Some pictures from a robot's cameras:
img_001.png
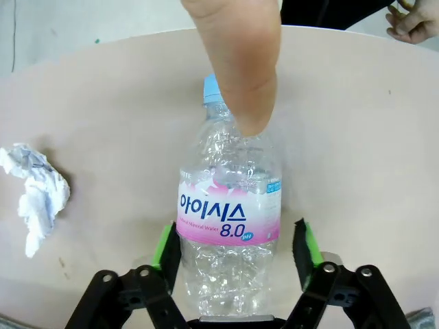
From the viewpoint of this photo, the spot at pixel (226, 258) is 12.3 centimetres away.
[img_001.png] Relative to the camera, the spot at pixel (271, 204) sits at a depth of 12.2 centimetres.
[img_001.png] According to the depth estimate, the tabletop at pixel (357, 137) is 16.1 centimetres from the camera.
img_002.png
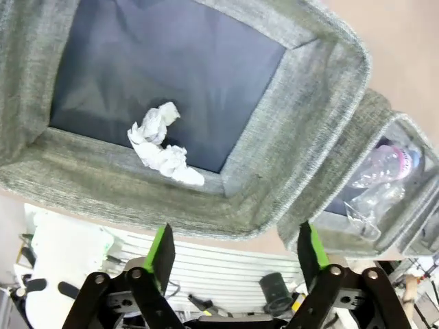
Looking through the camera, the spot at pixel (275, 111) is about 26.0 centimetres away.
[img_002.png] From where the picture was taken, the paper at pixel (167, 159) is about 23.8 centimetres away.
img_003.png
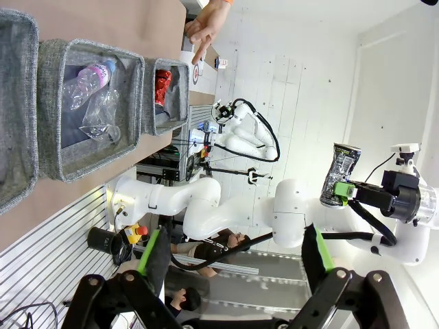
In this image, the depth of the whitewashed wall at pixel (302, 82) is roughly 336.8 centimetres.
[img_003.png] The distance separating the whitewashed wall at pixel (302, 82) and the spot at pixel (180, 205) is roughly 312.9 centimetres.
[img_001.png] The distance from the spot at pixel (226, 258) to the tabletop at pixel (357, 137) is 12.4 centimetres.
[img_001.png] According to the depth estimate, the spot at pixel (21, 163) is 12.0 centimetres from the camera.
